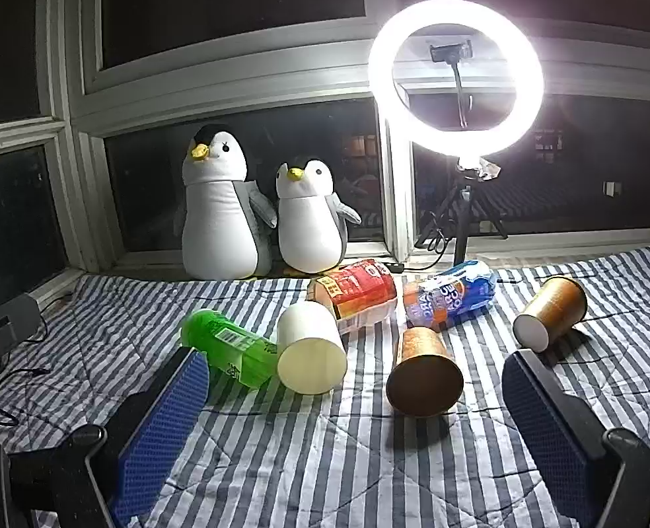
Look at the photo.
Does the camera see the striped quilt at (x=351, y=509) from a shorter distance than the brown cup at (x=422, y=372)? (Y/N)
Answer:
Y
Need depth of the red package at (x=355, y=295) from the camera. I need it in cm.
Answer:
51.4 cm
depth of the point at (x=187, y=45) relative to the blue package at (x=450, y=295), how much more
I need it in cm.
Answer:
20.1 cm
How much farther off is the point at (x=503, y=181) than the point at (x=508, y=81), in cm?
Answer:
14.3 cm
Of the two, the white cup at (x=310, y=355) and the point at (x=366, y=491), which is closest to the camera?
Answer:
The point at (x=366, y=491)
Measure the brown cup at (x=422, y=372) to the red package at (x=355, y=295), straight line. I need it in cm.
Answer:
16.9 cm
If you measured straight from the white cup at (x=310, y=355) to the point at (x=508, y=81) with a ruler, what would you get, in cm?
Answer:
57.2 cm
